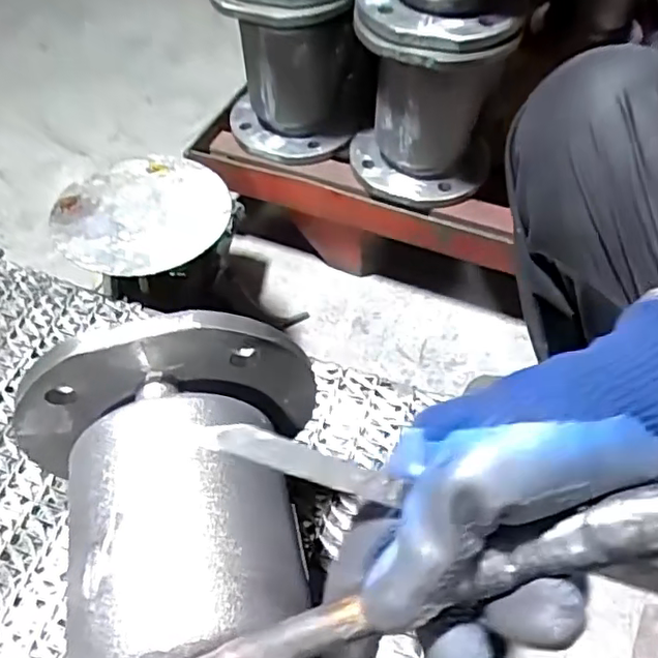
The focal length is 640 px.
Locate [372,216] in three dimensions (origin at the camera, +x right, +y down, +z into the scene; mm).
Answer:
(53, -135, 767)

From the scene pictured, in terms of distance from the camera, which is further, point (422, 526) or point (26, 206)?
point (26, 206)

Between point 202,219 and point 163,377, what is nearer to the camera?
point 163,377

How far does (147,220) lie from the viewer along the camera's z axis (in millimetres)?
598

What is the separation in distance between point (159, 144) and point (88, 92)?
16.7 centimetres

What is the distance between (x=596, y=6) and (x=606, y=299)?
2.580ft

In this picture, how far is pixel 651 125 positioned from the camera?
1.169 ft

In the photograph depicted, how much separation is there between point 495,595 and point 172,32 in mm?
1127

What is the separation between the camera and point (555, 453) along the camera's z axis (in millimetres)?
198

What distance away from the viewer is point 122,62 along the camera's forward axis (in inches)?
41.58

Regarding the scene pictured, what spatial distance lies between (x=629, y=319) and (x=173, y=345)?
0.22 metres

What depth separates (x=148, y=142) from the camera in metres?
1.01

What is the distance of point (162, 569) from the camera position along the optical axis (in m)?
0.29

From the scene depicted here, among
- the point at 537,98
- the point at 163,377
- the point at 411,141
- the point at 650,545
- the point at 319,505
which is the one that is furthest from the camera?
the point at 411,141

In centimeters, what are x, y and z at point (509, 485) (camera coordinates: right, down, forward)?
(5.6, 4.8, 19.7)

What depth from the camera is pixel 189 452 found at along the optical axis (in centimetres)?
32.0

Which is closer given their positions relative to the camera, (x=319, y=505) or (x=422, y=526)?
(x=422, y=526)

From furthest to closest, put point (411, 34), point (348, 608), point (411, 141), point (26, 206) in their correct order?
point (26, 206) > point (411, 141) > point (411, 34) > point (348, 608)

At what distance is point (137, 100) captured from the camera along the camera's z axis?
3.522ft

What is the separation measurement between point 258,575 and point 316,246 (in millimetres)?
645

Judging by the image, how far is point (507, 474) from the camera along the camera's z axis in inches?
7.80

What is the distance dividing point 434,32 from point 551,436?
0.54 metres

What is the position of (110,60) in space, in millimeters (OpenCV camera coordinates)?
(-361, -443, 1053)
